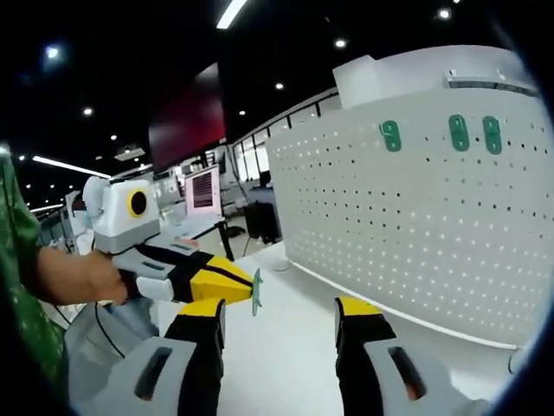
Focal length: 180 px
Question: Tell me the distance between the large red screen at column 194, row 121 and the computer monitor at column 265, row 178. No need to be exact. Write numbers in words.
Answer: ninety-four inches

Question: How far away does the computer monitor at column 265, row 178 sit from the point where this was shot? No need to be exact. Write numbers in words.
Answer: one hundred eighteen inches

